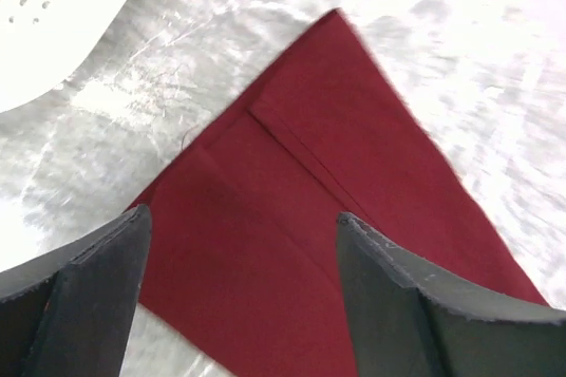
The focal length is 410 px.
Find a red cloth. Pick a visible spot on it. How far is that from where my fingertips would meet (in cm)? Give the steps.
Where the fingertips would meet: pixel (241, 219), depth ≈ 14.9 cm
Red cloth: pixel (319, 140), depth ≈ 32.8 cm
Forward = object depth - fingertip depth = 32.8 - 14.9 = 17.9 cm
Right of the fingertips ≈ 5.4 cm
Down from the fingertips ≈ -4.1 cm
Straight-line distance = √(forward² + right² + down²) = √(17.9² + 5.4² + (-4.1)²) = 19.1 cm
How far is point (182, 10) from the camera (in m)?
0.282
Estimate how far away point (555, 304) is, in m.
0.477
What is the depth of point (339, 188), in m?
0.340
